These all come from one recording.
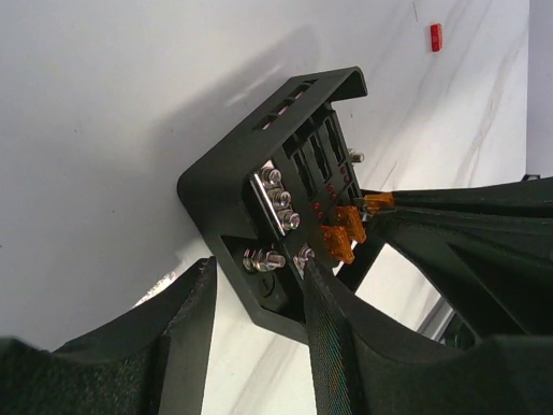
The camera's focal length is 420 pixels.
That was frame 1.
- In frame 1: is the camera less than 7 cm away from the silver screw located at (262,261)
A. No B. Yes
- A. No
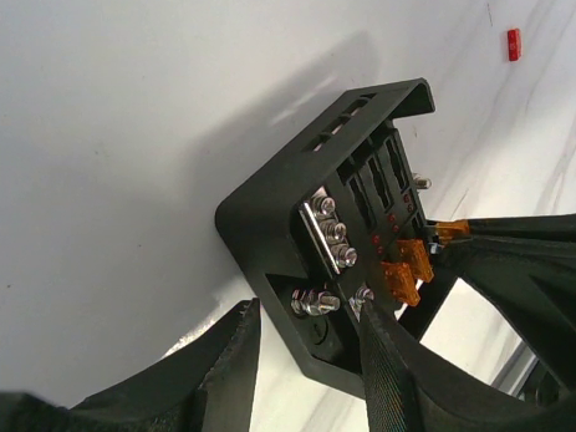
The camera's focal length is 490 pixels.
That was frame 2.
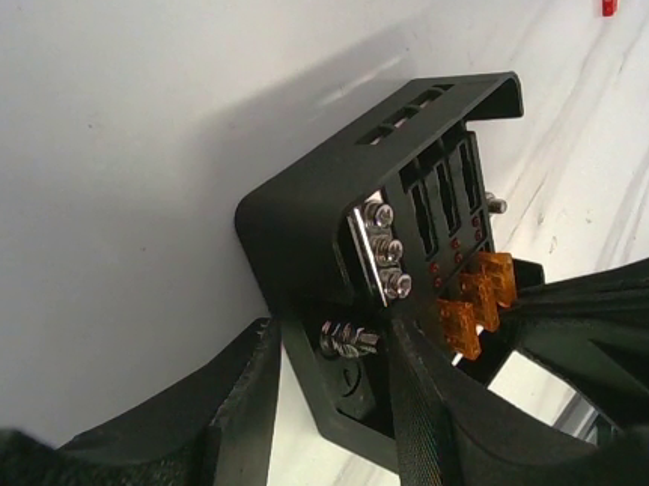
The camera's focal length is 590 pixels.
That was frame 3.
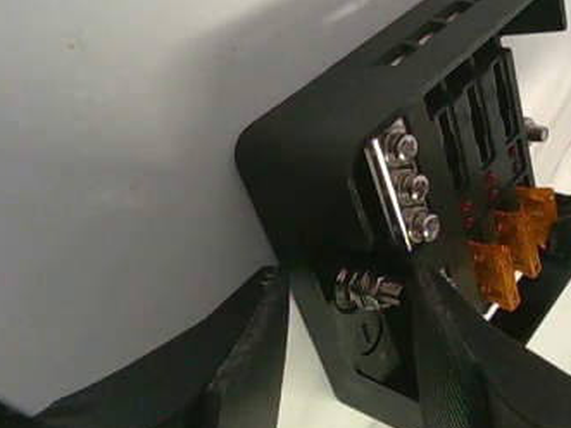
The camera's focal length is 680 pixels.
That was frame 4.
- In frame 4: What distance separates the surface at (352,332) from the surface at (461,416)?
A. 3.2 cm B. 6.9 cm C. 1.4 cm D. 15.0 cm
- B. 6.9 cm
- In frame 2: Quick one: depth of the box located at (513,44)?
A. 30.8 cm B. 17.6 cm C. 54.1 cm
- A. 30.8 cm
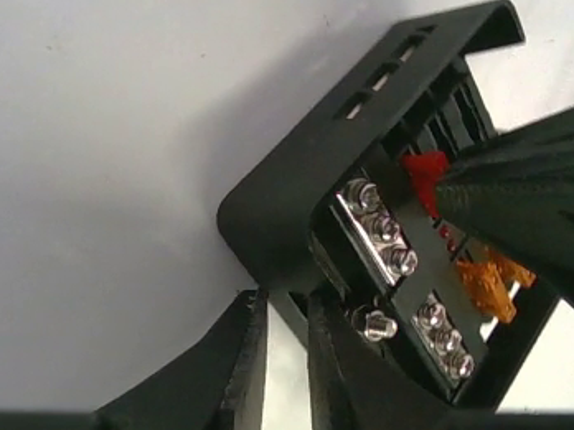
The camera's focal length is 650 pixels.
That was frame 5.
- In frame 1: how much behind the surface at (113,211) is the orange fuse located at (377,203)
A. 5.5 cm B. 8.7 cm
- A. 5.5 cm
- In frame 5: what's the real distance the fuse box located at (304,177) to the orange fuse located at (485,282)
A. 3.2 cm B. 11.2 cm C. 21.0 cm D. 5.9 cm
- D. 5.9 cm
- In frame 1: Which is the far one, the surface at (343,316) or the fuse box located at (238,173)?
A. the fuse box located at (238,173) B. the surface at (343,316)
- A. the fuse box located at (238,173)
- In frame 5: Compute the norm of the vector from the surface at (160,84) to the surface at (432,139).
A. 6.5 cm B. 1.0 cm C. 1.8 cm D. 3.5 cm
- A. 6.5 cm
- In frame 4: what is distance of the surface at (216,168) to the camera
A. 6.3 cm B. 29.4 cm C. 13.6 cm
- C. 13.6 cm
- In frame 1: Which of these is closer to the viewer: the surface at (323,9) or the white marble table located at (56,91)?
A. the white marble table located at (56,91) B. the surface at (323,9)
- A. the white marble table located at (56,91)
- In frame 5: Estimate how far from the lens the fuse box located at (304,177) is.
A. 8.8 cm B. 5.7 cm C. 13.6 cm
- C. 13.6 cm
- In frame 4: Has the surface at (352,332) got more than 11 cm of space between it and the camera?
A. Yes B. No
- A. Yes
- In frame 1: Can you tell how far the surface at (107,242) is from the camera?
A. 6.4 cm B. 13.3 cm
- B. 13.3 cm
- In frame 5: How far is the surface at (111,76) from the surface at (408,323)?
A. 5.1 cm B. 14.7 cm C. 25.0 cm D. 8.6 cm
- D. 8.6 cm
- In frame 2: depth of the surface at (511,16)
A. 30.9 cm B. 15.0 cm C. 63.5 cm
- A. 30.9 cm
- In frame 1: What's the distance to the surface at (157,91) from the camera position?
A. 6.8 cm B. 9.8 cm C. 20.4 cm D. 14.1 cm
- D. 14.1 cm
